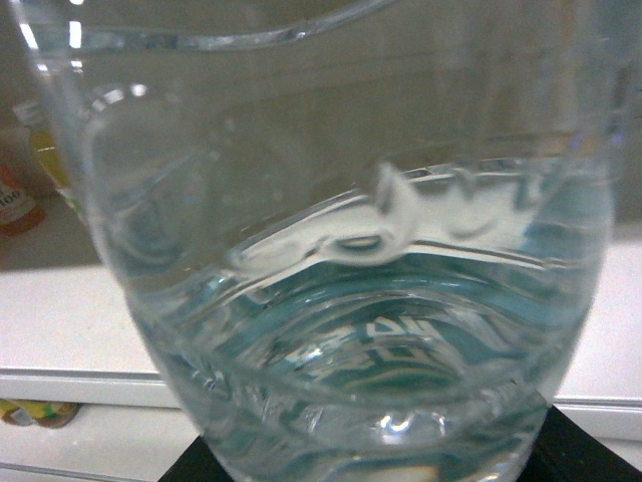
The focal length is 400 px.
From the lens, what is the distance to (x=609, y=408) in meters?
0.260

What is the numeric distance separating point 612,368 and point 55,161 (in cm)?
49.2

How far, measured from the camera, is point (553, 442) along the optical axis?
0.222 ft

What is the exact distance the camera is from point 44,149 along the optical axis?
1.201 feet

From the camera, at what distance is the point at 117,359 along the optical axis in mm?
346

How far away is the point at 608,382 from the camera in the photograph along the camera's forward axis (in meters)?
0.267

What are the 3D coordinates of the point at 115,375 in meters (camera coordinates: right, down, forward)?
(-0.180, 0.107, 0.339)

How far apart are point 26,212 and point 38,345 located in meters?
0.312

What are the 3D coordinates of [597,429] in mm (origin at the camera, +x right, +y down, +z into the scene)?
(171, 115, 254)

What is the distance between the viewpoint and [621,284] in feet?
1.034

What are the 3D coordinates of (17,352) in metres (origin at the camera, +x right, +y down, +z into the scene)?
(-0.302, 0.101, 0.388)

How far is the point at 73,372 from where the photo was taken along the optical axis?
1.156ft

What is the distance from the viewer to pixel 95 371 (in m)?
0.343

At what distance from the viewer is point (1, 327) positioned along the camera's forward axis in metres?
0.425
